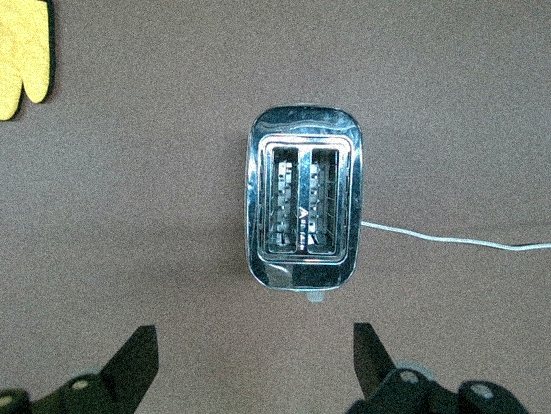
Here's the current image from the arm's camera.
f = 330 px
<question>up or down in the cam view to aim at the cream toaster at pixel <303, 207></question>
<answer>up</answer>
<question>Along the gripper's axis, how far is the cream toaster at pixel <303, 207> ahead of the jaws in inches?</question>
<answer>11.2 inches</answer>
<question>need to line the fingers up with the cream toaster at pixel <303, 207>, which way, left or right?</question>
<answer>right</answer>
